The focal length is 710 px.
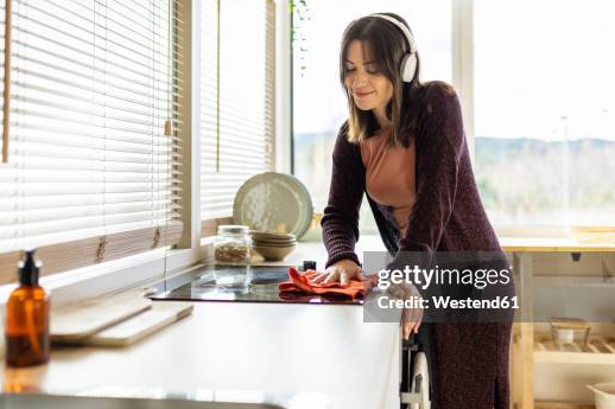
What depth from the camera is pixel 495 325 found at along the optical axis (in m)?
1.88

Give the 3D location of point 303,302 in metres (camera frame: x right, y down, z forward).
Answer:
(-0.01, 0.22, 1.56)

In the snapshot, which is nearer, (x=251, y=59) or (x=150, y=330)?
(x=150, y=330)

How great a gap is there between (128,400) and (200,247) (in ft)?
4.60

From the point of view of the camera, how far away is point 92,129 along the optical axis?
5.21 ft

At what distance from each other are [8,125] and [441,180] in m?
0.97

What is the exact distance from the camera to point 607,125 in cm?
336

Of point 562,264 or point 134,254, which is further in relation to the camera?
point 562,264

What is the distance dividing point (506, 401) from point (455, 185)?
25.3 inches

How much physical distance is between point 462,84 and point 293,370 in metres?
2.67

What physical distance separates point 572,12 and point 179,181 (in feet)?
7.26

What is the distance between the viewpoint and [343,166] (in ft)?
6.65

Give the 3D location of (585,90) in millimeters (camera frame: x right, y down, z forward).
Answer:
(1324, -542, 3381)

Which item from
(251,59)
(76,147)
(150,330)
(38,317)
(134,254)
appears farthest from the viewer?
(251,59)

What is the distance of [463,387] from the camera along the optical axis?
6.15 ft

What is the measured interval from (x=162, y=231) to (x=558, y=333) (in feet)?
6.32

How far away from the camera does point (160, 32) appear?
2.01 meters

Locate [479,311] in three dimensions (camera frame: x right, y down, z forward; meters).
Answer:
(0.46, 0.29, 1.90)

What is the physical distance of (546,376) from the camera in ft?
11.0

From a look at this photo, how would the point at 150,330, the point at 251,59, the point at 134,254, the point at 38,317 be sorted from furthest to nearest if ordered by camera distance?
the point at 251,59 → the point at 134,254 → the point at 150,330 → the point at 38,317

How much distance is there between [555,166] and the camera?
338 cm

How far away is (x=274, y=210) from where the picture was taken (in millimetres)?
2696

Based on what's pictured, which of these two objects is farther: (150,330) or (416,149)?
(416,149)
